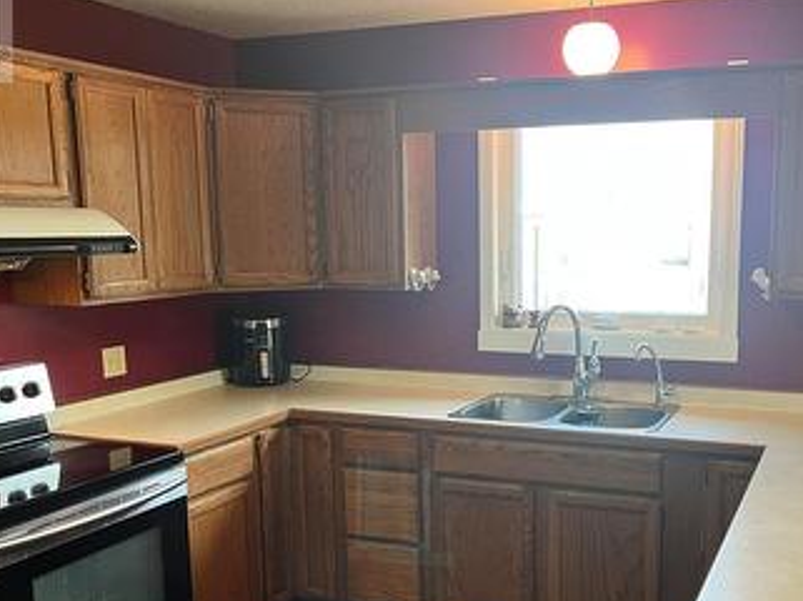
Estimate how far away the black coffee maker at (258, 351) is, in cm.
400.0
